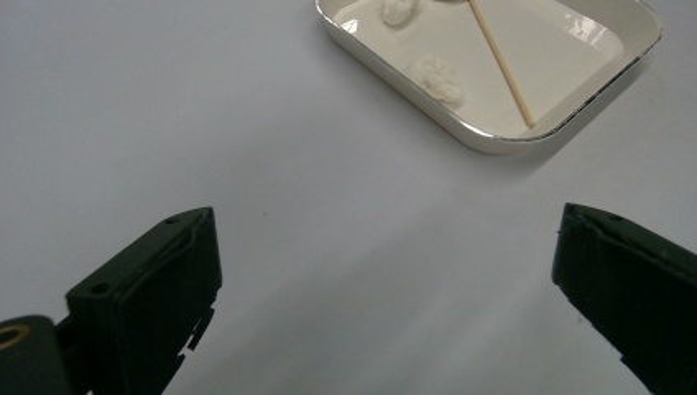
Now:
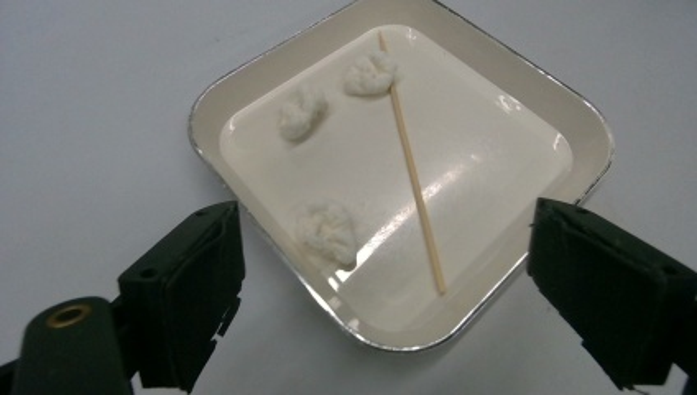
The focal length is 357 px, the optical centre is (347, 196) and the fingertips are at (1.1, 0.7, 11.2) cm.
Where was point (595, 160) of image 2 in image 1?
[645, 42]
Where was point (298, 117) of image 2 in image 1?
[401, 6]
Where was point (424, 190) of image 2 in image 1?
[507, 62]
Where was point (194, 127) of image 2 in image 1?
[321, 3]
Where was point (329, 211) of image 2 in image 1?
[438, 63]
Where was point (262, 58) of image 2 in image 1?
out of view
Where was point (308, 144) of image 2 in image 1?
[407, 30]
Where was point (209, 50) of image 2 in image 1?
out of view
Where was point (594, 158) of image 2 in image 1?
[643, 42]
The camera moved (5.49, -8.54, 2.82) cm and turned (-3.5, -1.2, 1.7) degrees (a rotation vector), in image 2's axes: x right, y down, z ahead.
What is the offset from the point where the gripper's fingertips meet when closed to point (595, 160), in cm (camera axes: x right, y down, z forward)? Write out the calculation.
Match in image 1: (645, 42)
Lens distortion: small
With the camera's turn undone = (645, 42) rotated by (3.5, 1.2, -1.7) degrees = (662, 3)
Disparity in y = 3 - 160 = -157 px
Pixels from centre = 3 - 196 = -193 px
Depth = (focal length * move down - pixels from centre * move ahead) / disparity = (357 * (-8.54) - (-193) * 2.82) / (-157) = (-3048.78 - (-544.26)) / (-157) = -2504.52 / (-157) = 16.0 cm
Right of the camera: about 11.3 cm
Down from the camera: about -1.6 cm
From the fingertips = (right, down, depth) - fingertips = (11.3, -1.6, 16.0) - (1.1, 0.7, 11.2) = (10.2, -2.3, 4.8) cm
Between the fingers? no
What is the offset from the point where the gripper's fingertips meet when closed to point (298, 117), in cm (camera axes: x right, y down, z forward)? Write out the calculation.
Match in image 1: (401, 6)
Lens distortion: small
With the camera's turn undone = (401, 6) rotated by (3.5, 1.2, -1.7) degrees = (405, -25)
Disparity in y = -25 - 117 = -142 px
Pixels from centre = -25 - 196 = -221 px
Depth = (focal length * move down - pixels from centre * move ahead) / disparity = (357 * (-8.54) - (-221) * 2.82) / (-142) = (-3048.78 - (-623.22)) / (-142) = -2425.56 / (-142) = 17.1 cm
Right of the camera = (x - centre x) * depth / focal length = (298 - 347) * 17.1 / 357 = -2.3 cm
Down from the camera = (y - centre y) * depth / focal length = (117 - 196) * 17.1 / 357 = -3.8 cm
From the fingertips = (right, down, depth) - fingertips = (-2.3, -3.8, 17.1) - (1.1, 0.7, 11.2) = (-3.4, -4.5, 5.9) cm
Between the fingers? no
